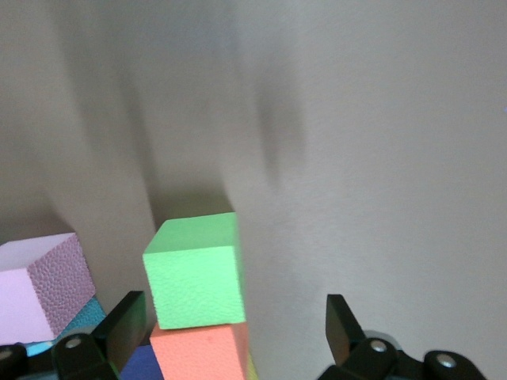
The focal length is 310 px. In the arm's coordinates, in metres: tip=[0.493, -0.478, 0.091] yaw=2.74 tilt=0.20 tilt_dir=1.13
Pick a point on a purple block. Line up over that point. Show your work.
Purple block: at (46, 284)
Spot straight below the gripper: (240, 268)
Gap right in the image ≈ -0.144 m
Gap up in the image ≈ -0.018 m
Image right, in the arm's axes = (cos(yaw), sin(yaw)) = (cos(2.74), sin(2.74)) = (-0.920, 0.391)
Image up, in the arm's axes = (-sin(yaw), cos(yaw)) = (-0.391, -0.920)
Move = gap right × image right + gap up × image up = -0.144 × (-0.920, 0.391) + (-0.018) × (-0.391, -0.920) = (0.140, -0.040) m
Goal = tip + move = (0.493, -0.478) + (0.140, -0.040) = (0.633, -0.518) m
Distance to move = √(0.140² + (-0.040)²) = 0.146 m
Already lined up (within 0.02 m)? 0.146 ≥ 0.02, so no
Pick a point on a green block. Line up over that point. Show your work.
Green block: at (192, 256)
Spot straight below the gripper: (240, 268)
Gap right in the image ≈ -0.030 m
Gap up in the image ≈ 0.013 m
Image right, in the arm's axes = (cos(yaw), sin(yaw)) = (cos(2.74), sin(2.74)) = (-0.920, 0.391)
Image up, in the arm's axes = (-sin(yaw), cos(yaw)) = (-0.391, -0.920)
Move = gap right × image right + gap up × image up = -0.030 × (-0.920, 0.391) + 0.013 × (-0.391, -0.920) = (0.023, -0.024) m
Goal = tip + move = (0.493, -0.478) + (0.023, -0.024) = (0.516, -0.502) m
Distance to move = √(0.023² + (-0.024)²) = 0.033 m
Already lined up (within 0.02 m)? 0.033 ≥ 0.02, so no
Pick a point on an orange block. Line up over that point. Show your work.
Orange block: at (210, 352)
Spot straight below the gripper: (240, 268)
Gap right in the image ≈ -0.025 m
Gap up in the image ≈ -0.065 m
Image right, in the arm's axes = (cos(yaw), sin(yaw)) = (cos(2.74), sin(2.74)) = (-0.920, 0.391)
Image up, in the arm's axes = (-sin(yaw), cos(yaw)) = (-0.391, -0.920)
Move = gap right × image right + gap up × image up = -0.025 × (-0.920, 0.391) + (-0.065) × (-0.391, -0.920) = (0.048, 0.050) m
Goal = tip + move = (0.493, -0.478) + (0.048, 0.050) = (0.541, -0.428) m
Distance to move = √(0.048² + 0.050²) = 0.069 m
Already lined up (within 0.02 m)? 0.069 ≥ 0.02, so no
